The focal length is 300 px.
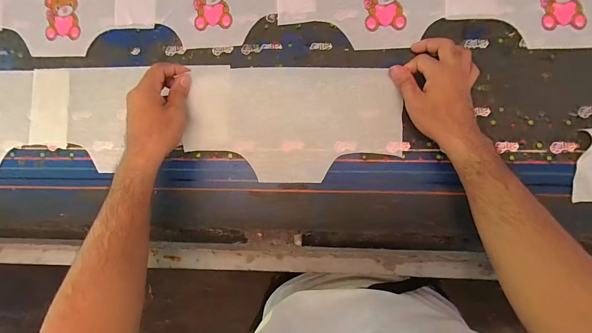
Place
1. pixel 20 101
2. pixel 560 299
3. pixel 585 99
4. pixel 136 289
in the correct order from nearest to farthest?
pixel 560 299
pixel 136 289
pixel 585 99
pixel 20 101

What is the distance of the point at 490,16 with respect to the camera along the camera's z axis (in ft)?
1.560

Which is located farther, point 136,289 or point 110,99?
point 110,99

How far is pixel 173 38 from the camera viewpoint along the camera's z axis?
0.502 metres

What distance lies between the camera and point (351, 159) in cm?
46.4

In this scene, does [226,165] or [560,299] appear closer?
[560,299]

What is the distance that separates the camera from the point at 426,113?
0.406 metres

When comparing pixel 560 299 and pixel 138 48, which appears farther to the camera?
pixel 138 48

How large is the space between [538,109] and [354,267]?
0.358 m

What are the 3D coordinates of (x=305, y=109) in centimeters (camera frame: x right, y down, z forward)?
(1.4, -8.6, 46.1)

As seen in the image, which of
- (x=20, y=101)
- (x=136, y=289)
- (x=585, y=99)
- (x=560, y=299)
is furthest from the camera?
(x=20, y=101)

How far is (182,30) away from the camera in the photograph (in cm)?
50.0

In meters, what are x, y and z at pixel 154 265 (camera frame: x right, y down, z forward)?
(-0.226, 0.157, 0.473)

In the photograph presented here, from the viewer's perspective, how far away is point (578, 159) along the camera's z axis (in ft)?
1.439

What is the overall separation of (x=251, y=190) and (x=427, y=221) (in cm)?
27.2

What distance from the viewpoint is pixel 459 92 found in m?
0.397

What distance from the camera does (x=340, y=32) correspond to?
0.480m

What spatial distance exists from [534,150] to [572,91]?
0.329 ft

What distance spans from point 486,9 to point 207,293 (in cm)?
173.9

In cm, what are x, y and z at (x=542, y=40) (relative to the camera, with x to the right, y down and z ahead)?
(36.5, -18.6, 46.1)

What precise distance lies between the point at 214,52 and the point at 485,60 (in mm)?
418

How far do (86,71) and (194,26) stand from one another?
0.648 feet

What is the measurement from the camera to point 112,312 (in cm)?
31.7
